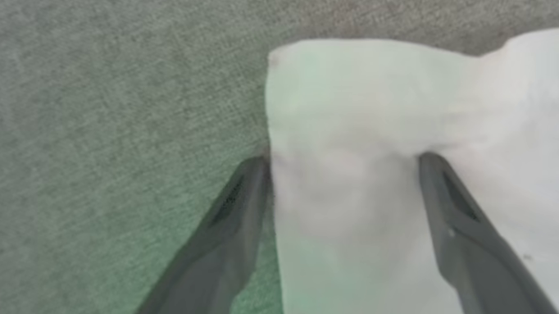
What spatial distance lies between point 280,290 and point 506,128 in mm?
71

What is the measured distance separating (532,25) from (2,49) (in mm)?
134

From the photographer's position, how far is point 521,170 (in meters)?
0.093

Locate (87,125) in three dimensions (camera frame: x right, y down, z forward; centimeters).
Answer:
(-4.8, -0.8, 11.0)

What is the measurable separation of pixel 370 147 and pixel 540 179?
0.044 meters

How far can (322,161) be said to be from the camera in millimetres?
101

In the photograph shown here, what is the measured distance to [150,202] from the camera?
11.0 centimetres

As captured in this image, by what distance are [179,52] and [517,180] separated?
3.57 inches

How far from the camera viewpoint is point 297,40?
0.316 ft

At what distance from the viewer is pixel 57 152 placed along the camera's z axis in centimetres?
11.3

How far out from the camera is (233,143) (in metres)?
0.104

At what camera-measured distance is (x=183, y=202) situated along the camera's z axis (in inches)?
4.27

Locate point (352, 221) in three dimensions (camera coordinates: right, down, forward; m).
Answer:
(0.018, 0.016, 0.103)

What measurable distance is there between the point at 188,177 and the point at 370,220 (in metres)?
0.047

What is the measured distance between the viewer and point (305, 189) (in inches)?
4.09

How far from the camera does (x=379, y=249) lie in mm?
103

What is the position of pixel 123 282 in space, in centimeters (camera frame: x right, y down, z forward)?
(-3.9, 3.1, 11.5)

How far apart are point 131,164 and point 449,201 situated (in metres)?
0.078
